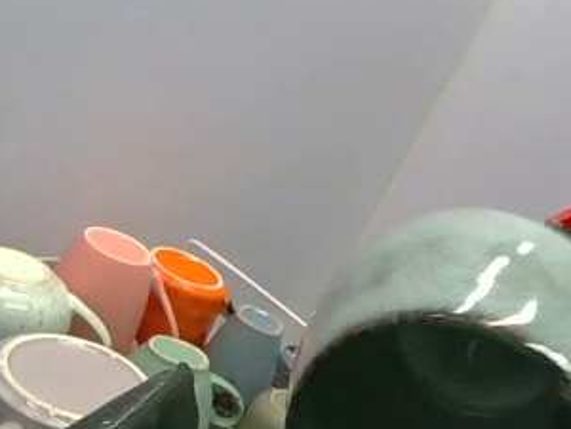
Out of the point at (299, 288) and the point at (25, 243), the one further from the camera is the point at (299, 288).
Along the camera's viewing axis, the point at (235, 29) is 712 millimetres out.
The distance between the lens and the point at (334, 426) is 206 millimetres.
The estimated depth of the point at (238, 197) from the camera is 804 millimetres.
The estimated depth of the point at (453, 183) from the camera is 859 millimetres.
From the lens, the point at (556, 56) is about 790 millimetres away.
The direct distance between the point at (453, 183) and the point at (299, 288) works out to 230 millimetres.
